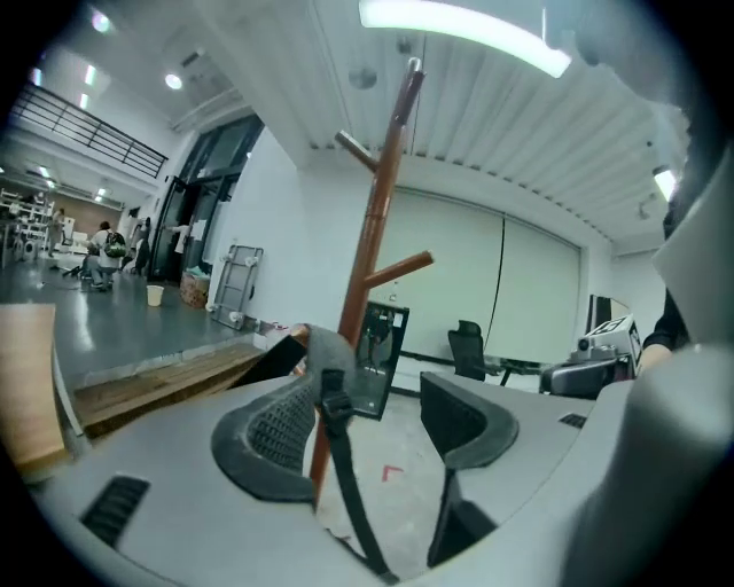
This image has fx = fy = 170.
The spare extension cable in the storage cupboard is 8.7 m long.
Input: In this picture, how far from the camera is the point at x=257, y=232? Round it.
Output: 2.1 meters
Input: Which one is closer up, the point at x=334, y=213 or the spot at x=401, y=269?
Output: The spot at x=401, y=269
Input: Between the point at x=318, y=318 and the spot at x=401, y=269, what's the distance? Round it.
Output: 1.9 meters
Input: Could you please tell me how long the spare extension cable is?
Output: 8.7 m
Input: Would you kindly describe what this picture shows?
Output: A fisheye view of an indoor workspace with a brown wooden coat stand behind a grey device with black padded parts, an office chair near the back wall, and a larger hall with people to the left.
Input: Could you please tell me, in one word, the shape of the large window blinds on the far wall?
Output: Rectangular
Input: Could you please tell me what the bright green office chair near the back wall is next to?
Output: The office chair is black, not green; it's next to a desk.
